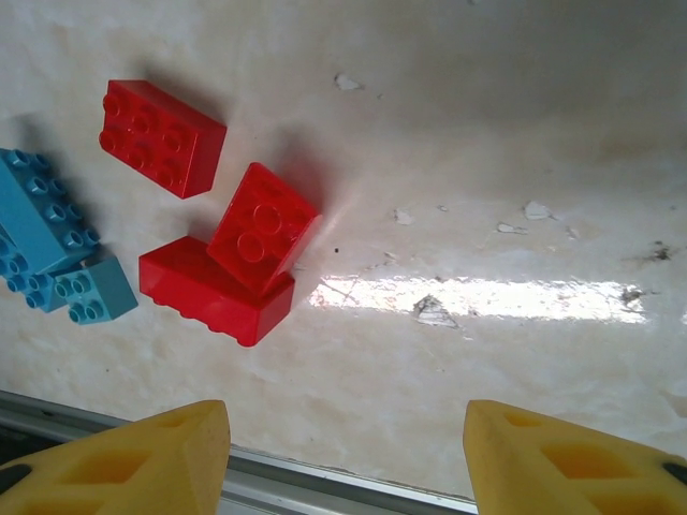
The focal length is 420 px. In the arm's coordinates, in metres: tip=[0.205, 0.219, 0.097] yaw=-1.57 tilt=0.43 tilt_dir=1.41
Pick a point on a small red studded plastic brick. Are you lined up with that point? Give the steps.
Small red studded plastic brick: pixel (154, 133)
Going straight down, the gripper lands at: (435, 273)
Error right in the image ≈ -0.116 m
Error up in the image ≈ 0.053 m
Image right, in the arm's axes = (cos(yaw), sin(yaw)) = (cos(-1.57), sin(-1.57)) = (0.001, -1.000)
Image up, in the arm's axes = (-sin(yaw), cos(yaw)) = (1.000, 0.001)
Move = error right × image right + error up × image up = -0.116 × (0.001, -1.000) + 0.053 × (1.000, 0.001) = (0.053, 0.116) m
Goal = tip + move = (0.205, 0.219) + (0.053, 0.116) = (0.258, 0.335) m
Distance to move = √(0.053² + 0.116²) = 0.128 m
Lined up (within 0.02 m)? 0.128 ≥ 0.02, so no
